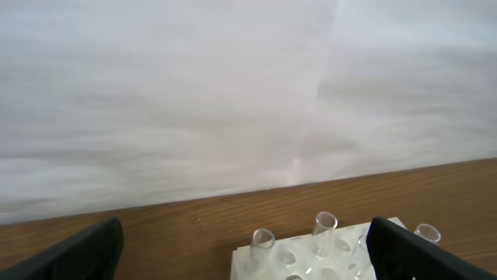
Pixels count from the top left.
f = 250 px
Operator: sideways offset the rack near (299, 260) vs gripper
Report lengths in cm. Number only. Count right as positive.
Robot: 4.2
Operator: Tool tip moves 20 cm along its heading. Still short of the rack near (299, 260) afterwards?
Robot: no
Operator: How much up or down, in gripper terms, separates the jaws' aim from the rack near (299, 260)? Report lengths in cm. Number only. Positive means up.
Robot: -10.9
